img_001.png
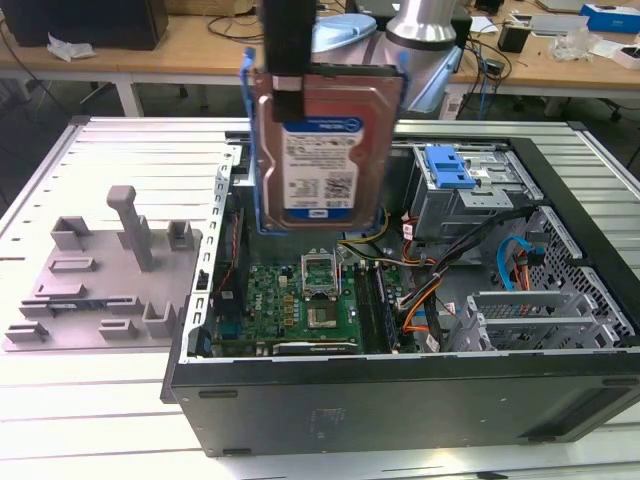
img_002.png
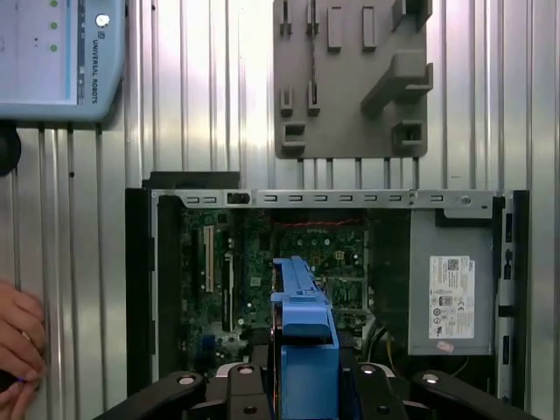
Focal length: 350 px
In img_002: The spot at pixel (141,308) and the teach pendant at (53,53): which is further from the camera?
the teach pendant at (53,53)
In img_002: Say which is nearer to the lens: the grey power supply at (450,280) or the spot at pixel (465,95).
the grey power supply at (450,280)
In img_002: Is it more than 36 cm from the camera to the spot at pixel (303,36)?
yes
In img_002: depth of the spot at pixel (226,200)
30.7 cm
